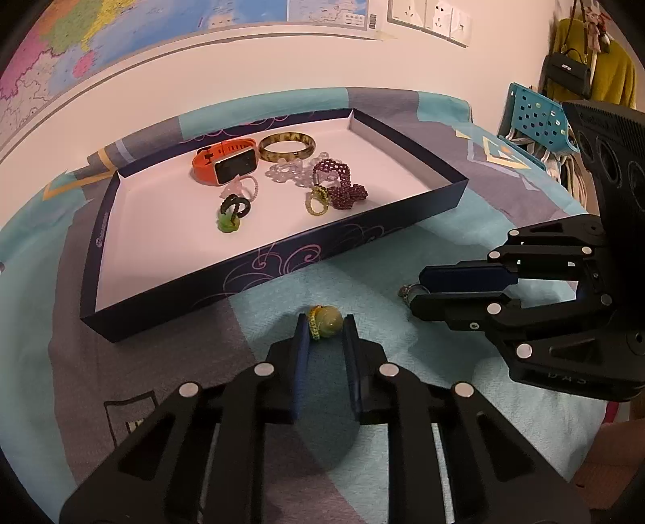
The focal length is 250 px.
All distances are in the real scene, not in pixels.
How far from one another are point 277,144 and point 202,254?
0.551 feet

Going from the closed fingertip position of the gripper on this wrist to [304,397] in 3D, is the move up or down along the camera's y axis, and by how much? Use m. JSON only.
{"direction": "down", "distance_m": 0.031}

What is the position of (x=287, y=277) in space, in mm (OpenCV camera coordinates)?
(-22, 10, 150)

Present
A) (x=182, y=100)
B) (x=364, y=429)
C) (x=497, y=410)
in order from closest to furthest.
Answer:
(x=497, y=410), (x=364, y=429), (x=182, y=100)

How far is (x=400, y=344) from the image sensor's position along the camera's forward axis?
0.12 m

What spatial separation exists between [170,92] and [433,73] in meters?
0.49

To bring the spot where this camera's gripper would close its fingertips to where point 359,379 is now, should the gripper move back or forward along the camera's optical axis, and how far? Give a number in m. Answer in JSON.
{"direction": "back", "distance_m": 0.054}

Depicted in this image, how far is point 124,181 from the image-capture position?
19.3 cm

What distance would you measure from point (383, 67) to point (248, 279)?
429 millimetres

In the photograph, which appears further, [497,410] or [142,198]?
[142,198]

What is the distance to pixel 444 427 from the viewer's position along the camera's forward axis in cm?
6.1

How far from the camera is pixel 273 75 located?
0.27 m

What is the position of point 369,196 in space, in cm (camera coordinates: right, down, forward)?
(3.8, -5.5, 20.3)

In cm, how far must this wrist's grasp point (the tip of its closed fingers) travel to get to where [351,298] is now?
2.3

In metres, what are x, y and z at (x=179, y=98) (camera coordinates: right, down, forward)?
(-0.189, -0.210, 0.231)

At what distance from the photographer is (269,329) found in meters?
0.13

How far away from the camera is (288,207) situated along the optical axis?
188 millimetres

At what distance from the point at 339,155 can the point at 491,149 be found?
297mm

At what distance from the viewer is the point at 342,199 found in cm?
18.8

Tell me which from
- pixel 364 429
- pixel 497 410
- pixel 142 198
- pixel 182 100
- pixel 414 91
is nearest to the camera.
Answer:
pixel 497 410

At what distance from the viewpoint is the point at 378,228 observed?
16.2 centimetres

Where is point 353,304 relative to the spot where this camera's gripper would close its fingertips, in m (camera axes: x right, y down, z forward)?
(0.017, -0.010, 0.009)

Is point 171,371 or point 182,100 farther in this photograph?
point 182,100

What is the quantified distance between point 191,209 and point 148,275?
0.227 feet

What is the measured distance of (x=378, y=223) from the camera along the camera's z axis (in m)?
0.16

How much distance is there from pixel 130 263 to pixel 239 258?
10.6cm

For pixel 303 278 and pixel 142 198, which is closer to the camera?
pixel 303 278
